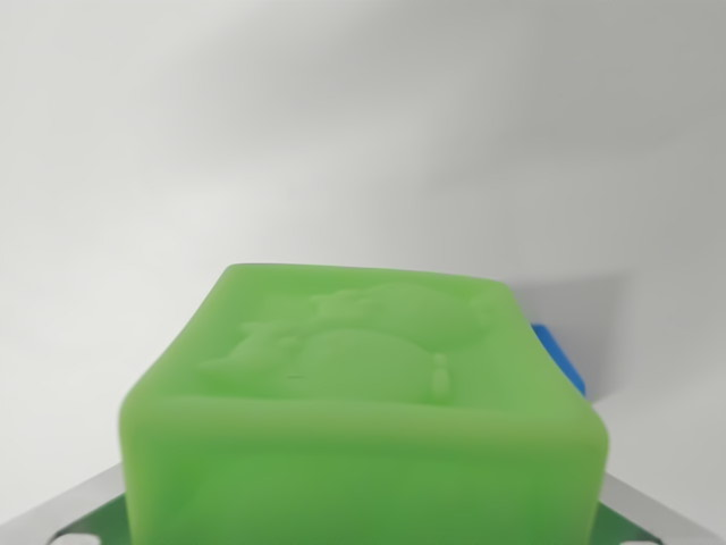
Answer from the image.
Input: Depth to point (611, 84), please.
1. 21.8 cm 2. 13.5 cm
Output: 1.
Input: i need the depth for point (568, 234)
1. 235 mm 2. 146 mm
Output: 1.
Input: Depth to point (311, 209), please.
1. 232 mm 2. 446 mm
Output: 1.
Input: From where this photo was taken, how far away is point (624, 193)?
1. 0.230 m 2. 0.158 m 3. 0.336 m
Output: 1.
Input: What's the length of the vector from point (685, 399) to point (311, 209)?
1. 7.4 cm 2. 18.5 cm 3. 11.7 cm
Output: 2.
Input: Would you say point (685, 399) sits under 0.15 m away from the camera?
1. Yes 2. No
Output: 2.
